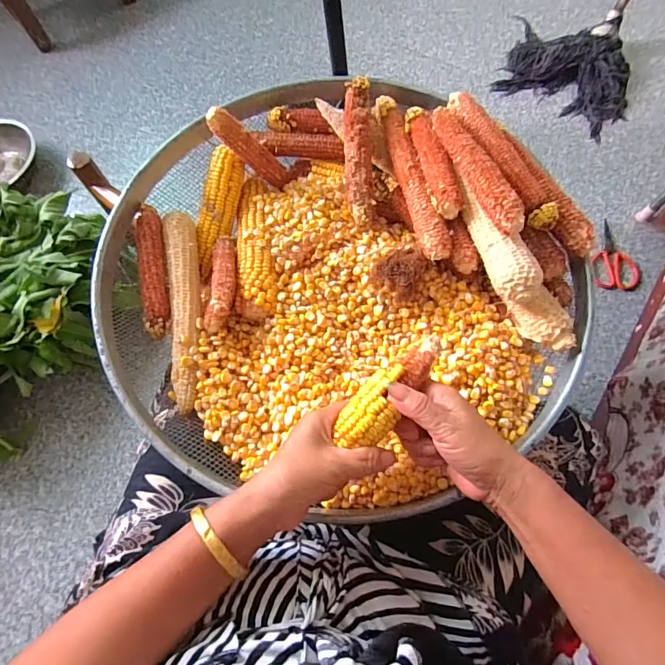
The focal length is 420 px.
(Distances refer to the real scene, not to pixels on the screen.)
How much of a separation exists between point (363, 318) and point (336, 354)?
0.051 meters

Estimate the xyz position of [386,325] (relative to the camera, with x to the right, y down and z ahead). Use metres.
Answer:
(0.060, -0.008, 0.465)

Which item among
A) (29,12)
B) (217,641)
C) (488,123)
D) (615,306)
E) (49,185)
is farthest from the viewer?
(29,12)

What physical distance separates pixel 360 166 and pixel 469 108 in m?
0.132

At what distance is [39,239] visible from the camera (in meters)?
0.828

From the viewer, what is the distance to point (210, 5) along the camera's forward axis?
51.59 inches

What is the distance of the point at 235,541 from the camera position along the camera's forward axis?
292 mm

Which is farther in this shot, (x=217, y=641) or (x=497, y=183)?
(x=497, y=183)

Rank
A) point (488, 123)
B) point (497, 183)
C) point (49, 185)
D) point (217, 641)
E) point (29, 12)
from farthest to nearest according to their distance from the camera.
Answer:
1. point (29, 12)
2. point (49, 185)
3. point (488, 123)
4. point (497, 183)
5. point (217, 641)

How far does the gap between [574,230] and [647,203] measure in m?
0.710

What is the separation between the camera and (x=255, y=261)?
481 mm

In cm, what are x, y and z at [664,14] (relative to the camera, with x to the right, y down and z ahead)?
(89.9, -86.2, 114.4)

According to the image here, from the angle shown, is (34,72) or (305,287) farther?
(34,72)

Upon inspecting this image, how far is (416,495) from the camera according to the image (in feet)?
1.248

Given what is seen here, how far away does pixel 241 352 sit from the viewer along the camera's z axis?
471mm

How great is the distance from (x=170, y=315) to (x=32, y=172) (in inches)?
35.86

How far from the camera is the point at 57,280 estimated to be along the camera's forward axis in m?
0.782

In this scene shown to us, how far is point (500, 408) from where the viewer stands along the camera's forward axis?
407mm

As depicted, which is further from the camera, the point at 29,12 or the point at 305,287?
the point at 29,12

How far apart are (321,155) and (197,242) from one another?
0.192 metres

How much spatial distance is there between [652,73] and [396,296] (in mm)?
1156

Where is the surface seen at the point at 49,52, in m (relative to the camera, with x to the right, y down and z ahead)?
(-0.831, -0.822, 1.238)

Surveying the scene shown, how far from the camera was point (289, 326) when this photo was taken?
1.522ft
